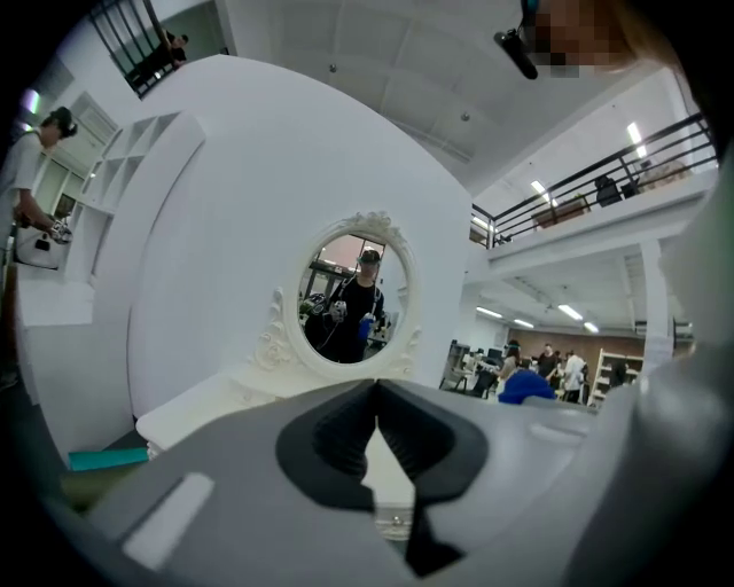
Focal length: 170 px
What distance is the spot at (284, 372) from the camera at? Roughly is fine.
61 cm
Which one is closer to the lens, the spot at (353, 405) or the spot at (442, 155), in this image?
the spot at (353, 405)
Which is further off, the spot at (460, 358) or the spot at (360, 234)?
the spot at (460, 358)
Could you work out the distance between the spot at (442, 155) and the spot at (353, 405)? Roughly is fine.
533 cm
